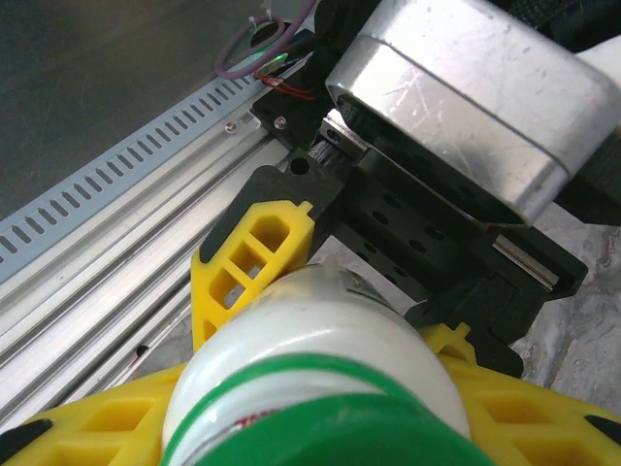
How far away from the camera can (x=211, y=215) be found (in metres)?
0.342

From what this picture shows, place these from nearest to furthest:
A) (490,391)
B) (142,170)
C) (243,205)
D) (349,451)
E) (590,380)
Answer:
(349,451), (490,391), (243,205), (142,170), (590,380)

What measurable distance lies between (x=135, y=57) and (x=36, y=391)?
1.011 feet

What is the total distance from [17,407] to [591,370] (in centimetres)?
52.9

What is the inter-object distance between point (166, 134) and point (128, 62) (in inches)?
3.51

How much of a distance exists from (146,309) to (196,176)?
126 millimetres

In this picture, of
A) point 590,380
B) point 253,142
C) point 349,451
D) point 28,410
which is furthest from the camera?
point 590,380

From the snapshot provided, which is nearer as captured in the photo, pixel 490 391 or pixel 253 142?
pixel 490 391

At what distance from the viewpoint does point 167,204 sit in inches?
13.12

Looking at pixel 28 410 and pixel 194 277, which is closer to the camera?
pixel 194 277

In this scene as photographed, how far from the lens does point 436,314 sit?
0.130 meters

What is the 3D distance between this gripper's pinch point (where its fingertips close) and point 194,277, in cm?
5.2

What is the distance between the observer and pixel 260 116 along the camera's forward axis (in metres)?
0.383

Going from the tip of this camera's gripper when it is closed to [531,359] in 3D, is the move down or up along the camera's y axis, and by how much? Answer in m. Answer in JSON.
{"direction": "down", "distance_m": 0.096}

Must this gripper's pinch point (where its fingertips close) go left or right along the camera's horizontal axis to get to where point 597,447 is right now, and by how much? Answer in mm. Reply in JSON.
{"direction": "right", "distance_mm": 41}

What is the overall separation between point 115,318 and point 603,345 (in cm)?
50.5

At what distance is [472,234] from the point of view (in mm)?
119

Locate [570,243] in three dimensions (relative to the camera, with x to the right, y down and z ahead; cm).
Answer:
(32.0, 1.2, 46.5)

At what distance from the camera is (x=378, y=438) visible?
0.151 feet

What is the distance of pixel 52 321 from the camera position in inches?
10.96

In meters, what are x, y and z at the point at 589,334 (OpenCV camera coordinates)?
(0.315, 0.115, 0.426)

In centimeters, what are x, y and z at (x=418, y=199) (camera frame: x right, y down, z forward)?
(3.4, -1.1, 12.0)

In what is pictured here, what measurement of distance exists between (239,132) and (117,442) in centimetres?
35.0

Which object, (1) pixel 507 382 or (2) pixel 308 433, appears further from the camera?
(1) pixel 507 382

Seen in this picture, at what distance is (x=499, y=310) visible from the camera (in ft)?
0.374

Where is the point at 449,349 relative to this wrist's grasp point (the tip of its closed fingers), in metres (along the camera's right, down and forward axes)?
(0.039, -0.002, 0.016)

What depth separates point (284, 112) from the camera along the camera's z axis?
1.284 ft
